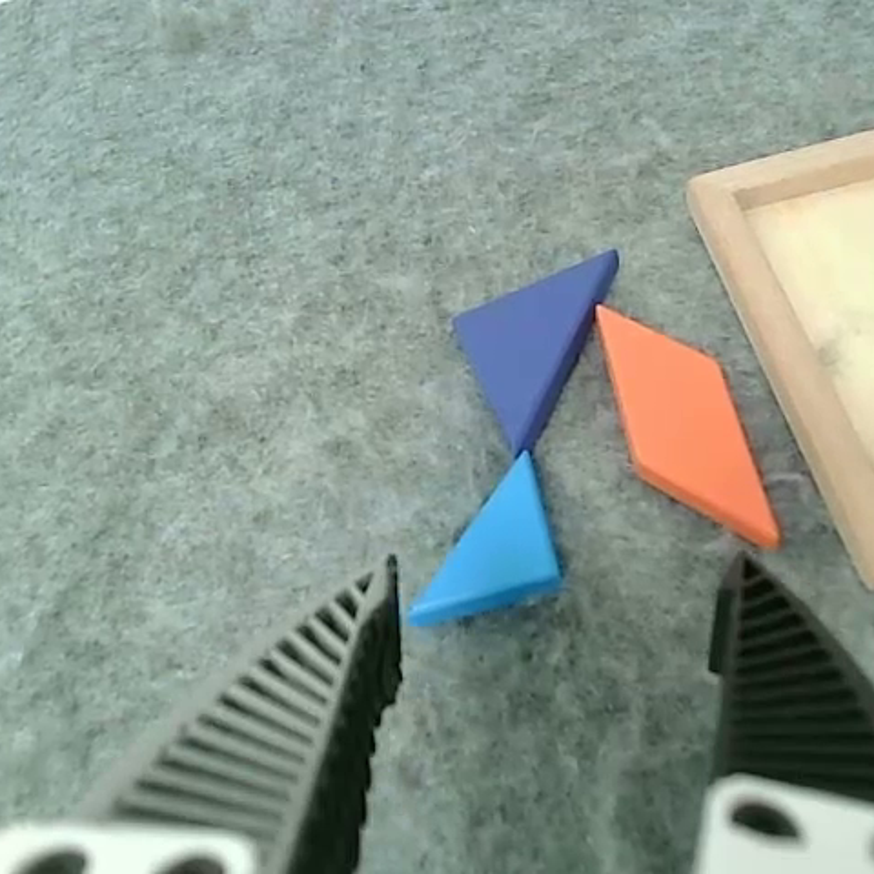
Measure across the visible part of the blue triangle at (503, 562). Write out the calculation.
True span ≈ 2.3 cm
Opposite edges: (463, 533), (544, 593)
Apparent span = √((544 − 463)² + (593 − 533)²) = 101 px
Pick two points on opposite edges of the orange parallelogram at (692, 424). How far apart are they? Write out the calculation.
True span ≈ 2.7 cm
Opposite edges: (629, 447), (737, 409)
Apparent span = √((737 − 629)² + (447 − 409)²) = 114 px
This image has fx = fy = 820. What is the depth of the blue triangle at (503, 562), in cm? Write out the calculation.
Distance = focal length × true span / apparent span = 820 × 2.3 / 101 = 18.7 cm
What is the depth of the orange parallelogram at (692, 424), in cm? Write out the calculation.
Distance = focal length × true span / apparent span = 820 × 2.7 / 114 = 19.4 cm
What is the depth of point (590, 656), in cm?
17.5
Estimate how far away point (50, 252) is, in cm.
26.8
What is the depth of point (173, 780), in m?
0.082
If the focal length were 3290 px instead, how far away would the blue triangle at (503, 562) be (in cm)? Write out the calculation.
Distance = focal length × true span / apparent span = 3290 × 2.3 / 101 = 74.9 cm
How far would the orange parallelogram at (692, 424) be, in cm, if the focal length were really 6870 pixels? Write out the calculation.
Distance = focal length × true span / apparent span = 6870 × 2.7 / 114 = 162.7 cm
